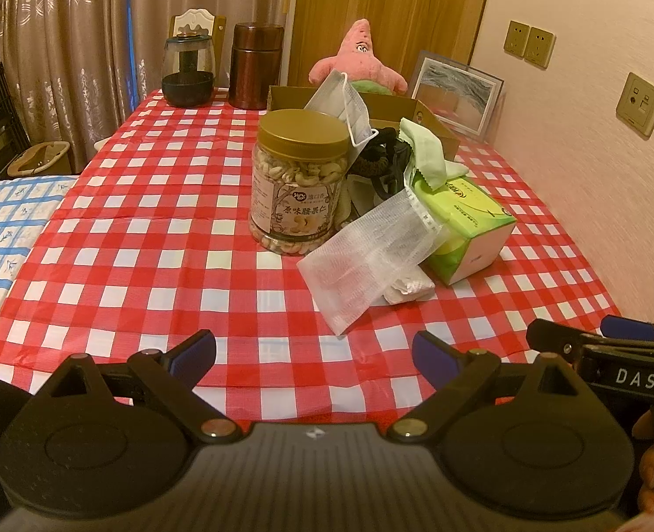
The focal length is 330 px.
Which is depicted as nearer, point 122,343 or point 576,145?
point 122,343

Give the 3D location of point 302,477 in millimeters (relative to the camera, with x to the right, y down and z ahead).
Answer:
(-4, 36, 47)

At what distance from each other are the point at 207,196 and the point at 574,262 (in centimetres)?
58.2

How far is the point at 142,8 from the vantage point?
1.02 m

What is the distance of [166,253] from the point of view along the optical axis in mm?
334

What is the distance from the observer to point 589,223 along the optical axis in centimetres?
44.2

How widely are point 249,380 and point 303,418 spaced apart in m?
0.05

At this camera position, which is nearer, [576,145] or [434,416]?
[434,416]

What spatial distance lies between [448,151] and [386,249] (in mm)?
330

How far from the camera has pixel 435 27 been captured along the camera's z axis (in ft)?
2.18

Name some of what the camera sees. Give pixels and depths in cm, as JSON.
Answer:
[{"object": "gold screw lid", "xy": [303, 132], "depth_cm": 29.0}]

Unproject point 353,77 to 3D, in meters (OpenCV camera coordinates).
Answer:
(0.061, -0.405, 0.623)

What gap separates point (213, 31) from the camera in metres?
0.91

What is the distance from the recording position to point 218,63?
101.3 centimetres

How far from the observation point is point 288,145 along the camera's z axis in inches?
10.98

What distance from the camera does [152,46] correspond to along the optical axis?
3.929 ft

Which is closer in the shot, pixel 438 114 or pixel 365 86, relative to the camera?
pixel 365 86

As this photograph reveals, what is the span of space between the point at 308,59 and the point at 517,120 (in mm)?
533
